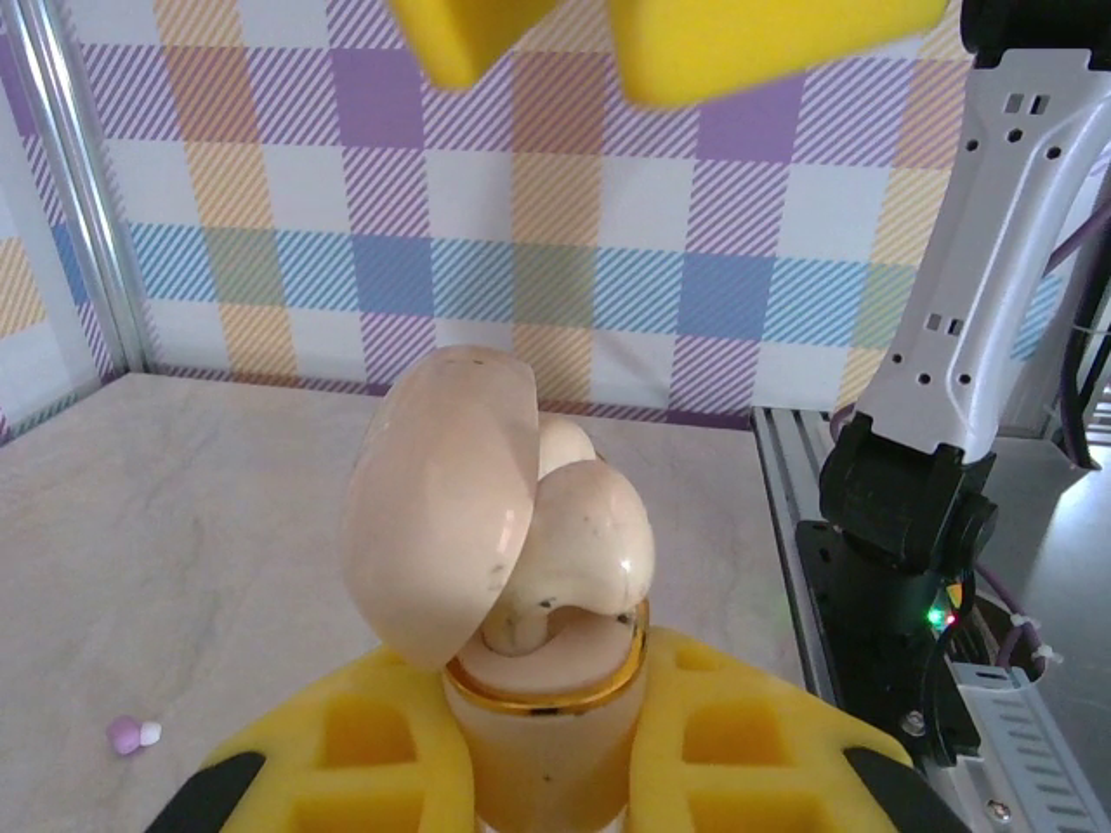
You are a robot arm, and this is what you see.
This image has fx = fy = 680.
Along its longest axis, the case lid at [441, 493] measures 3.9cm.
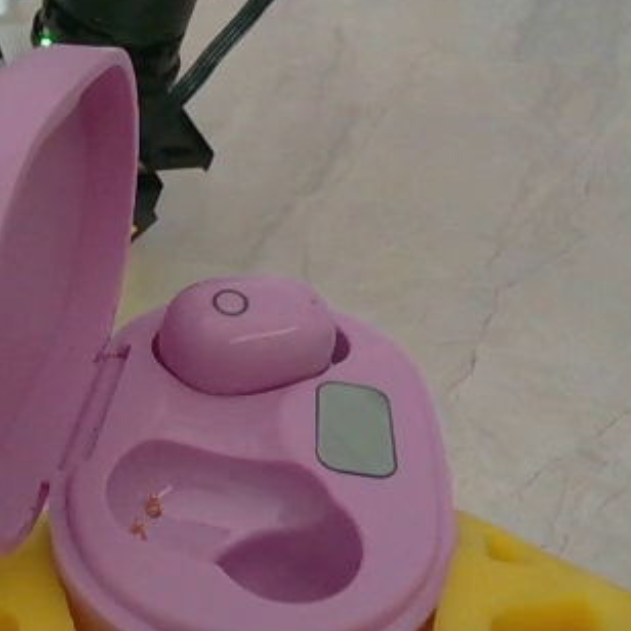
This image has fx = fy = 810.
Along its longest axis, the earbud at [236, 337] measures 2.1cm.
